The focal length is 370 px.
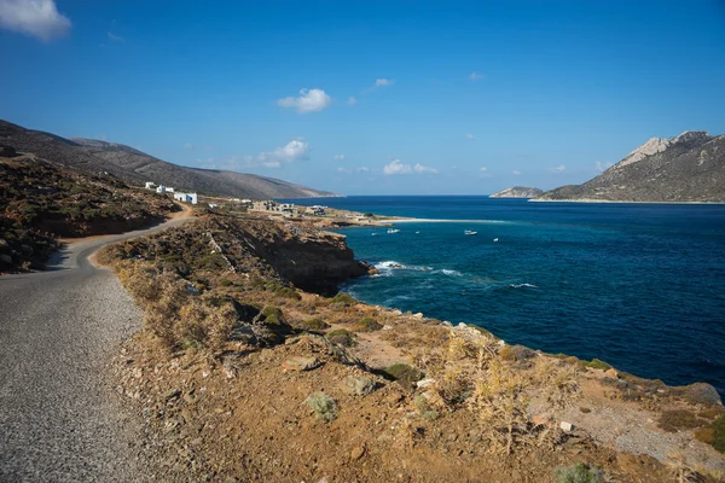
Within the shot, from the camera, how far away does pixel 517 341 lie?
25578mm

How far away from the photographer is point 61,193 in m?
39.6

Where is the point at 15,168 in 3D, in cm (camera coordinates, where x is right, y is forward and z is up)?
(-3948, 4200, 831)

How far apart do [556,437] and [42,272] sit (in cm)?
2726

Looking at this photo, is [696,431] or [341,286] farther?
[341,286]

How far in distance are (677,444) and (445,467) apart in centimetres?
837

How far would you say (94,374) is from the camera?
32.6ft

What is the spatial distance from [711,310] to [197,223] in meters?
47.9

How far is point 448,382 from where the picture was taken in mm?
7680

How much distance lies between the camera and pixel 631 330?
2695cm

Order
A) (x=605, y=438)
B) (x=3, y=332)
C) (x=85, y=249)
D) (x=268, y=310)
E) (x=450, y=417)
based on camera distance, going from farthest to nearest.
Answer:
(x=85, y=249) → (x=268, y=310) → (x=3, y=332) → (x=605, y=438) → (x=450, y=417)

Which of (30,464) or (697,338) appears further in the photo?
(697,338)

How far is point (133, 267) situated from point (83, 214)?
21.2 metres

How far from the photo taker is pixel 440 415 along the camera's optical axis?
24.6ft

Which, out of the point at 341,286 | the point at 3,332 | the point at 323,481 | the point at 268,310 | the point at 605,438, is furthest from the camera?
the point at 341,286

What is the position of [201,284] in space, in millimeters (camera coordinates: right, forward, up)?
(-10107, 23156, -2688)

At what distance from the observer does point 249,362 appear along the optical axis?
10.1 metres

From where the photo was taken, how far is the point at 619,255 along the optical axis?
57594mm

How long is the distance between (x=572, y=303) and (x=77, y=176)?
63.0 m

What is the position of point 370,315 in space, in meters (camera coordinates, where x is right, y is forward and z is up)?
(0.49, 23.23, -4.67)

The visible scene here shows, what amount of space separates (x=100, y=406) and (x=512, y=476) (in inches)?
349

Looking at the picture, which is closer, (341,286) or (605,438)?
(605,438)

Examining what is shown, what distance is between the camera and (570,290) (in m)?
38.2
